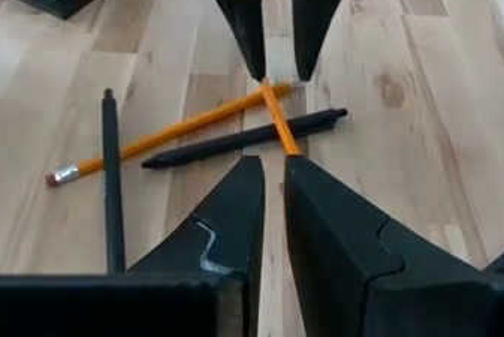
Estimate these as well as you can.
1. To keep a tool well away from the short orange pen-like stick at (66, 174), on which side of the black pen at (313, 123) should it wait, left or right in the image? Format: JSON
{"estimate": "right"}
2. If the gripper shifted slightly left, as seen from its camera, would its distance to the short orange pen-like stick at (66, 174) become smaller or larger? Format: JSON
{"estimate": "smaller"}
